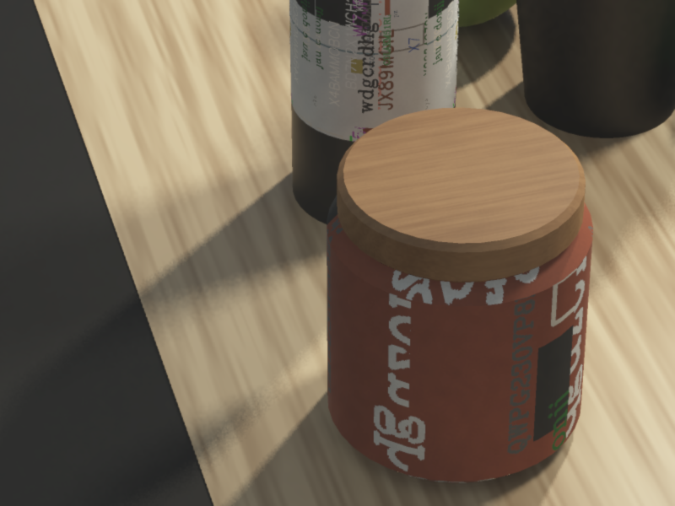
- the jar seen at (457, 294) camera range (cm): 81.3
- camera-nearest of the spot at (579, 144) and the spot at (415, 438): spot at (415, 438)
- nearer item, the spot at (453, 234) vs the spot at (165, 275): spot at (453, 234)
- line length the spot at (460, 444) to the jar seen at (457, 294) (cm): 5.8
